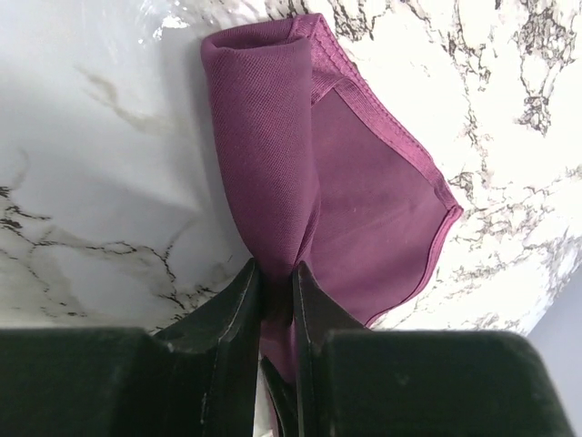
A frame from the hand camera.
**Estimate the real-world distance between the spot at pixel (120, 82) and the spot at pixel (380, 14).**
99 mm.

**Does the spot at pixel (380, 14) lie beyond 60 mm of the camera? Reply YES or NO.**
YES.

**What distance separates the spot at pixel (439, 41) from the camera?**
161 mm.

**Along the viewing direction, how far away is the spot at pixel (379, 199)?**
190 mm.

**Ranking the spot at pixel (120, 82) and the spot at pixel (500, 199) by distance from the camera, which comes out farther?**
The spot at pixel (500, 199).

